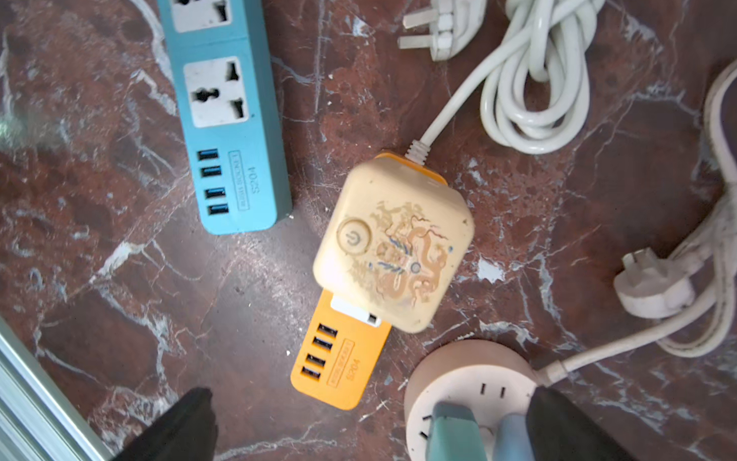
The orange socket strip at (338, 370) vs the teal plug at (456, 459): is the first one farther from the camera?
Yes.
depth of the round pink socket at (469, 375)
Around 22.5 cm.
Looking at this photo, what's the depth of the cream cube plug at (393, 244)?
Around 14.2 cm.
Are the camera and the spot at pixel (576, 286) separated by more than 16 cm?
Yes.
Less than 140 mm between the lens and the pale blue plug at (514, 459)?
No.
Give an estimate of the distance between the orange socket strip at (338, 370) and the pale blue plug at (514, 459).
Around 11.4 cm.
